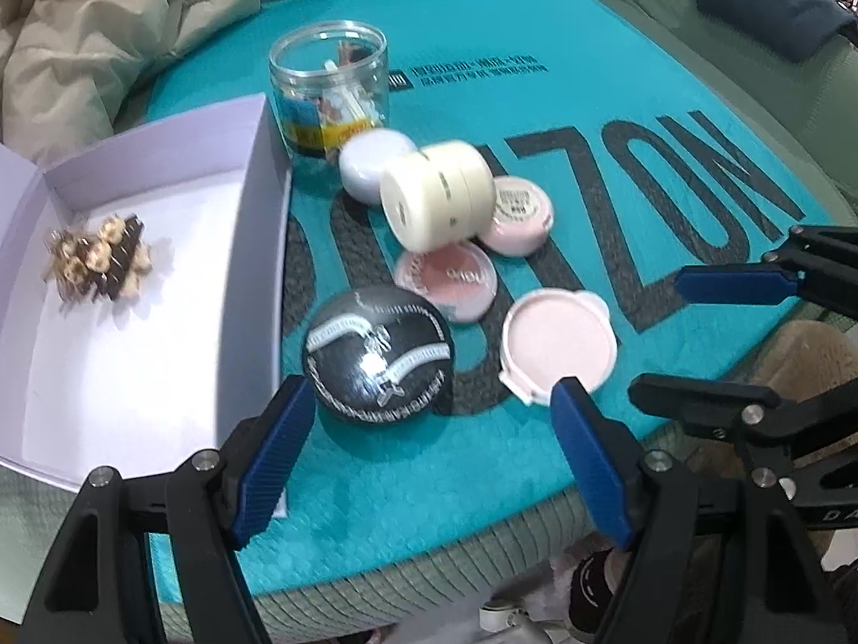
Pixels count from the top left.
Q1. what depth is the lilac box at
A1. 17.9cm

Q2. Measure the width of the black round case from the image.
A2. 6.4cm

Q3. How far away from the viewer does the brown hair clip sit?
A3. 16.5cm

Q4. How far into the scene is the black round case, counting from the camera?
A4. 16.1cm

